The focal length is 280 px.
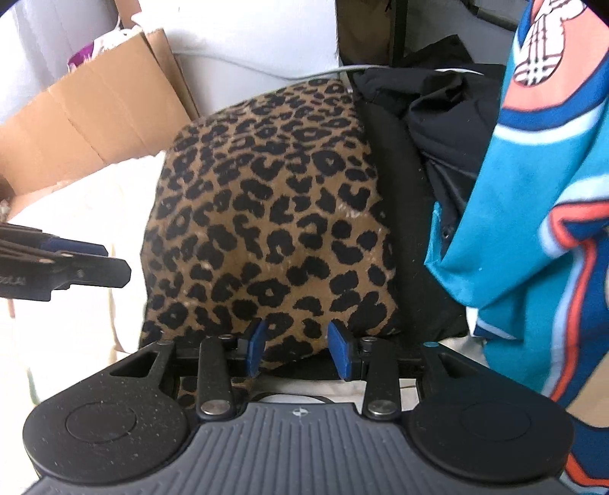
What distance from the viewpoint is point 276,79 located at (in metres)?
0.317

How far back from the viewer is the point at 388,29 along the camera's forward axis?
400 mm

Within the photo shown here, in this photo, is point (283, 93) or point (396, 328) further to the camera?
point (283, 93)

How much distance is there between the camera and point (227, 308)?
18.9cm

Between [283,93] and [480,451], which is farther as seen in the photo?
[283,93]

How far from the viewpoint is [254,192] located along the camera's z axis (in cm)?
21.3

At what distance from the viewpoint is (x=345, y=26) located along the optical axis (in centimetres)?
42.7

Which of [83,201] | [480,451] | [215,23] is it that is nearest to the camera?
[480,451]

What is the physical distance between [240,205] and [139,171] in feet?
0.815

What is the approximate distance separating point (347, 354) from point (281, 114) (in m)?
0.258

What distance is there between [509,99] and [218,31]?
0.328 metres

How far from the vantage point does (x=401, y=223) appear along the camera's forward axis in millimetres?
234

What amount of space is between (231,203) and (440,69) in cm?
37.9

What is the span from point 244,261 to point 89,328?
0.190m

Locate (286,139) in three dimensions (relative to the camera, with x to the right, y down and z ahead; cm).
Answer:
(-1.3, -10.7, 24.1)

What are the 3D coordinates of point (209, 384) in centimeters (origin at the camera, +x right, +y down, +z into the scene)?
(-2.3, 3.3, 6.4)

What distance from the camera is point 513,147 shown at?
4.48 inches

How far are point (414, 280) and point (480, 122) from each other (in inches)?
8.09

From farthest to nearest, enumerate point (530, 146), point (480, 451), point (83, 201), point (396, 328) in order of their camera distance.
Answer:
point (83, 201), point (396, 328), point (530, 146), point (480, 451)

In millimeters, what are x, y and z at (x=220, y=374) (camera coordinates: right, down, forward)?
(-21, 31, 68)

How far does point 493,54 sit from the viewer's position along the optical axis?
12.22 inches

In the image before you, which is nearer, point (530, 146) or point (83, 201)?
point (530, 146)

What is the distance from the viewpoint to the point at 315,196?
21.3cm
